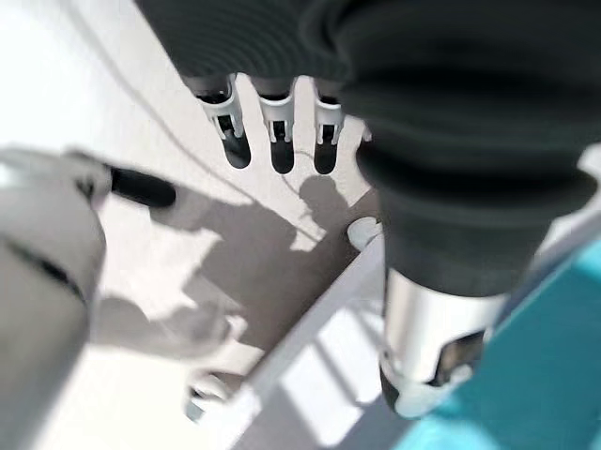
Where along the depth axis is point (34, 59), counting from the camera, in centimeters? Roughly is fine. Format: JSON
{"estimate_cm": 48}

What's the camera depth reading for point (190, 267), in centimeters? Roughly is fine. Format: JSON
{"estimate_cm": 64}

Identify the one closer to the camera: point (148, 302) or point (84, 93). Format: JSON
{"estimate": "point (84, 93)"}

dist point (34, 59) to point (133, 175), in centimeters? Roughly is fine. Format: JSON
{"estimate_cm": 23}

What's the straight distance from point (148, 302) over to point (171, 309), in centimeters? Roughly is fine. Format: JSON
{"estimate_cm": 5}

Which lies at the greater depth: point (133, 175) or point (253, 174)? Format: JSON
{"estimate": "point (253, 174)"}

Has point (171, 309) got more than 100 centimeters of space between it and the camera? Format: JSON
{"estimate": false}

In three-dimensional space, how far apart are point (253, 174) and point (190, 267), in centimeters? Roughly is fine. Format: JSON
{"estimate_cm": 25}

